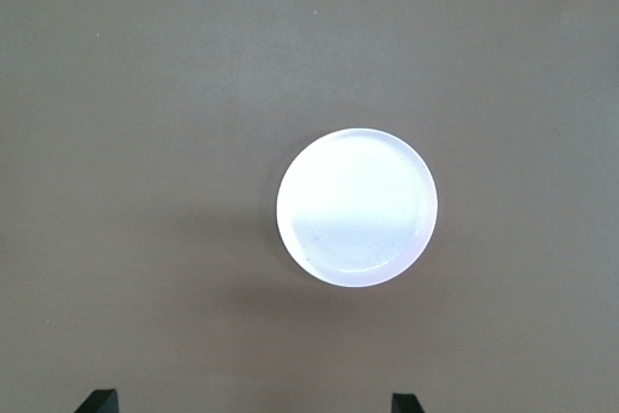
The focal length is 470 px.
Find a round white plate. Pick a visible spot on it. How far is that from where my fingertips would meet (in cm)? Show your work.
Where the fingertips would meet: at (259, 404), depth ≈ 16.4 cm
Round white plate: at (356, 203), depth ≈ 54.2 cm
Forward = object depth - fingertip depth = 54.2 - 16.4 = 37.8 cm
Right of the fingertips ≈ 8.9 cm
Down from the fingertips ≈ -9.7 cm
Distance = sqrt(forward^2 + right^2 + down^2) = sqrt(37.8^2 + 8.9^2 + (-9.7)^2) = 40.0 cm
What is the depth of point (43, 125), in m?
0.53
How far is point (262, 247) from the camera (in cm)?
55.9
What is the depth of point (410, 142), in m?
0.53
